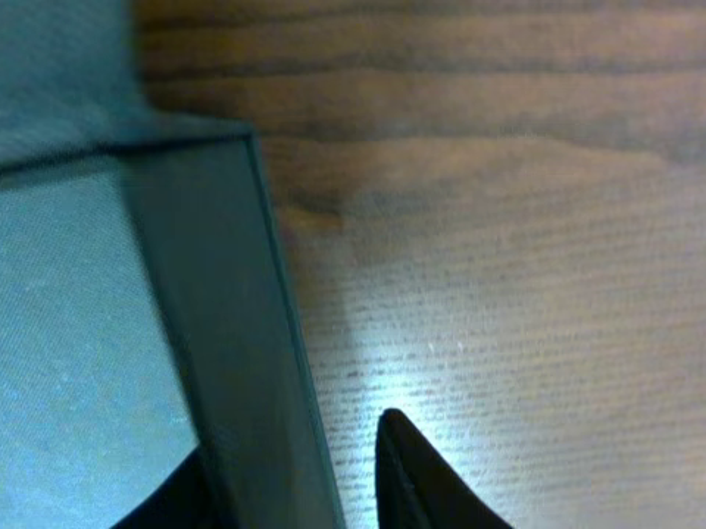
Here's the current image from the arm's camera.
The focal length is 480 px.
Give me the range from the camera to the spot at [305, 85]. In inches, please. No need to be exact. Just the number.
5
Can you tell how far the spot at [121, 448] is from the camera? In inches, please. No need to be exact. Just the number.
5
So how far is the spot at [471, 274] from the spot at [121, 448]? In inches, please. No need to be exact. Just the number.
4
Are the camera and the spot at [165, 354] separated by more than 3 inches?
yes
depth check: the spot at [330, 41] beyond the spot at [471, 274]?
no
Estimate the camera's range to the spot at [394, 382]. In inches, please. No need to be exact. Just the number.
6
How far into the scene is the spot at [141, 329], counting from the camera? In inches, please. No need to be exact. Just the number.
5
